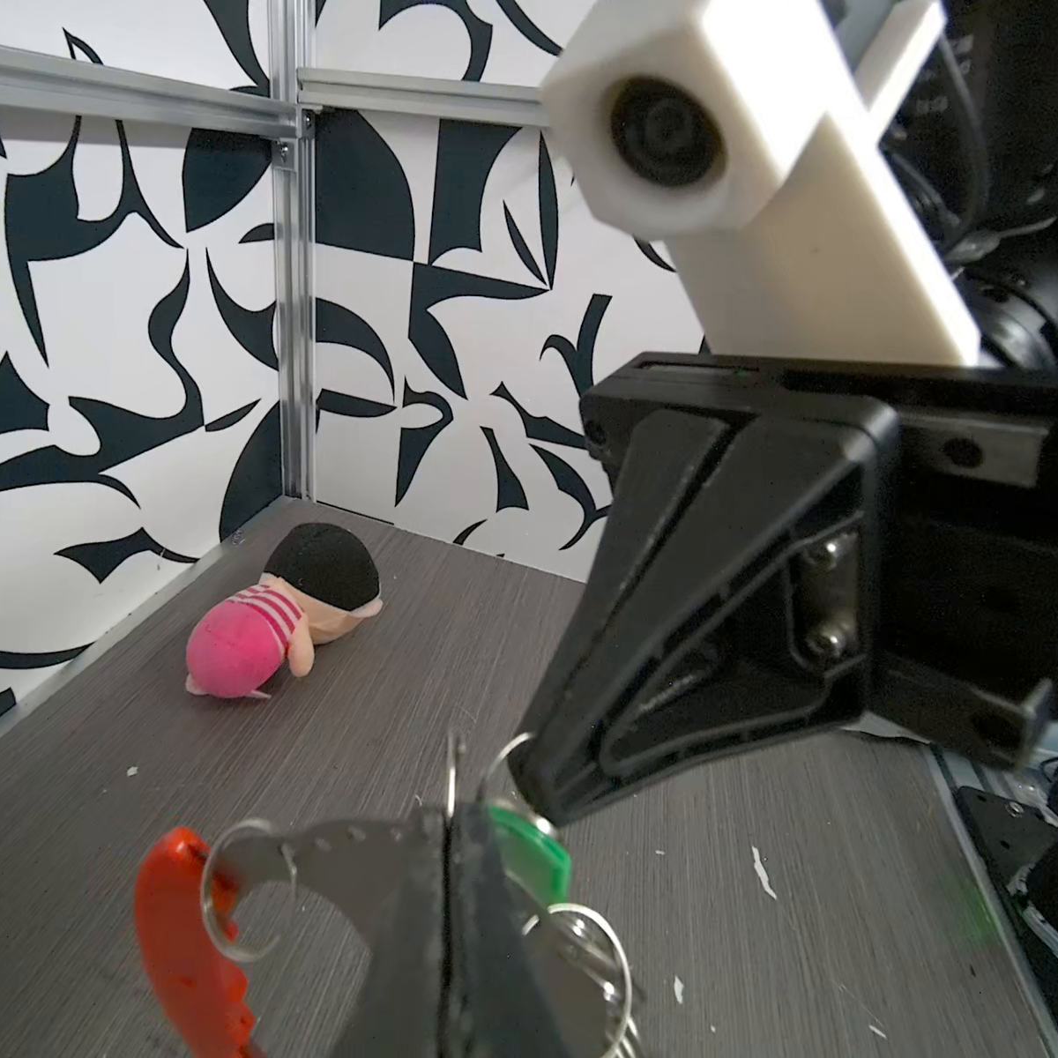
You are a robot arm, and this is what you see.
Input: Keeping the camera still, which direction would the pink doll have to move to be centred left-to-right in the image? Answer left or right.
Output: Right
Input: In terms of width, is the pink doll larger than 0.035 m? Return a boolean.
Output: True
